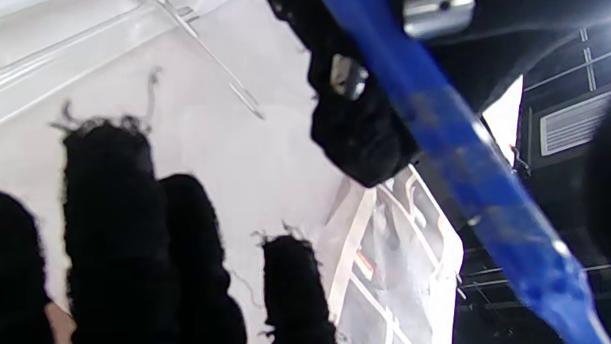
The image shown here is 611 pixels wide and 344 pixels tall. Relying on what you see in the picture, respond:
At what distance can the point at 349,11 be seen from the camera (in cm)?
12.0

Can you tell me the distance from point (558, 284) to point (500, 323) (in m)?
3.766

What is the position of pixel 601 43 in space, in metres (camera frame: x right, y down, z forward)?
(2.588, -1.123, 4.278)

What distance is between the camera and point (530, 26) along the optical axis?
120 mm

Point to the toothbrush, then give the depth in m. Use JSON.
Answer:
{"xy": [440, 130], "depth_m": 0.115}

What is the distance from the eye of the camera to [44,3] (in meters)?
0.592

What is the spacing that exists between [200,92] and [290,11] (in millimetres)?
652

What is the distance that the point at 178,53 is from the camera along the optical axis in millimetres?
772

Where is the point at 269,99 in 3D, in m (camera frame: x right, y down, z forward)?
(-0.081, -0.153, 0.928)

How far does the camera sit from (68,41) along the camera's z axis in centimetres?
59.5

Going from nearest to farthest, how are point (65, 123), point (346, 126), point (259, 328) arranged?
point (346, 126) → point (65, 123) → point (259, 328)

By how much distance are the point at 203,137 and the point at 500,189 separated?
25.83 inches

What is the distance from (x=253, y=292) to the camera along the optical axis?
656 millimetres

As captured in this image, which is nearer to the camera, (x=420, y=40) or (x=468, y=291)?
(x=420, y=40)

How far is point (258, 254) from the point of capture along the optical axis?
70.2cm

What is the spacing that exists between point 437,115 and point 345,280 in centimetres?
77.4

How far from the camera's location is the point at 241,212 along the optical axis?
28.05 inches

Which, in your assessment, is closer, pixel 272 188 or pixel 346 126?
pixel 346 126
